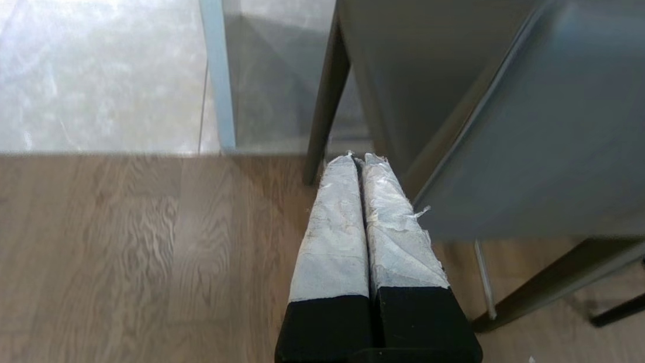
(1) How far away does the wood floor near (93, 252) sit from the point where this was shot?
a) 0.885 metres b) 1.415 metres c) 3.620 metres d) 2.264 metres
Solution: a
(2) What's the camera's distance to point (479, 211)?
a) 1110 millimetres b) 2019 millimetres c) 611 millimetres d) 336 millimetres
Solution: d
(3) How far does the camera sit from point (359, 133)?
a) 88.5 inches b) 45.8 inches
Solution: b
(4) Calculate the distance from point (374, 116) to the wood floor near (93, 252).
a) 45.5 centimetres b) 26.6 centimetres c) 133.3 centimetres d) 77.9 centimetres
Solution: d
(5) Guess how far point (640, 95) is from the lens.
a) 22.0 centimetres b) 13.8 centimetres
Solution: a
